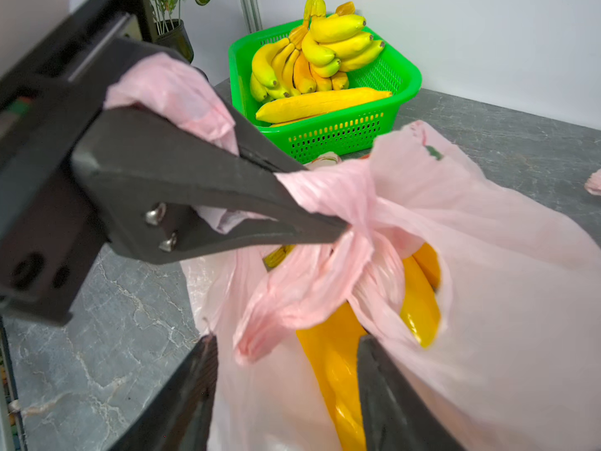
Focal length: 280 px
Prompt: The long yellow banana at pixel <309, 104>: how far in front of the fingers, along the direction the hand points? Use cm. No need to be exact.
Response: About 37 cm.

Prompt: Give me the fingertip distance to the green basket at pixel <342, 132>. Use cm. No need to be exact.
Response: About 34 cm from the green basket at pixel <342, 132>.

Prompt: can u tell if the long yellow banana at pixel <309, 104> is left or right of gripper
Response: Right, no doubt.

